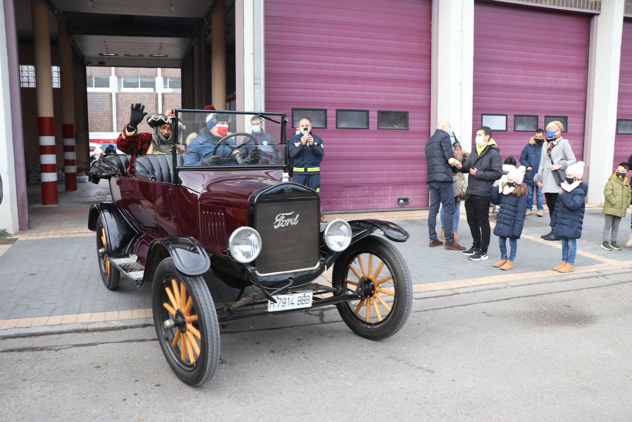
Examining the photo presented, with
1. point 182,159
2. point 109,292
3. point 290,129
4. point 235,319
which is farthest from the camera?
point 290,129

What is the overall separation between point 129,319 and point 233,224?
1498 mm

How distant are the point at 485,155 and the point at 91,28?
14672 millimetres

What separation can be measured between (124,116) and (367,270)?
46.0 meters

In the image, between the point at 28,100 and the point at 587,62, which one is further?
the point at 28,100

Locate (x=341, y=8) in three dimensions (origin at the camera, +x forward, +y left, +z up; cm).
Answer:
(939, -46, 365)

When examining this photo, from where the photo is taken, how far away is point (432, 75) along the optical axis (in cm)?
1006

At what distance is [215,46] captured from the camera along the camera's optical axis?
13.8 meters

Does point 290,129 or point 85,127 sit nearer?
point 290,129

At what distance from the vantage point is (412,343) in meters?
3.95

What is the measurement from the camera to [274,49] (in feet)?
29.6

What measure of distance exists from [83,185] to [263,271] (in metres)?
15.0

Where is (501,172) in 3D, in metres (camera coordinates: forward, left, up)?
(6.26, -2.22, 0.46)

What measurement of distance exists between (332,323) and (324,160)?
5457mm

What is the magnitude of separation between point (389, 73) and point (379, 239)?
6.60m

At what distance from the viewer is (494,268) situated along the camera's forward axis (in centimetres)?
621

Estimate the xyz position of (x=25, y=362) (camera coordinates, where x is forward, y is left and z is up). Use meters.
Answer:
(3.61, 2.00, -1.04)

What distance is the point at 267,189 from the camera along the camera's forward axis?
3570mm

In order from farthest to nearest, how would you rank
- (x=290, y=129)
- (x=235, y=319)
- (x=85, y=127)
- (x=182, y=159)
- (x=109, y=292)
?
(x=85, y=127) > (x=290, y=129) > (x=109, y=292) > (x=182, y=159) > (x=235, y=319)

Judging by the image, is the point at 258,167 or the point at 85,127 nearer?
the point at 258,167

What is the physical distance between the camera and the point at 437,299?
5.11m

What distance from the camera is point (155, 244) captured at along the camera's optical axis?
3705 millimetres

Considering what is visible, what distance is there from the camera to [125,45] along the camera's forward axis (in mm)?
19047
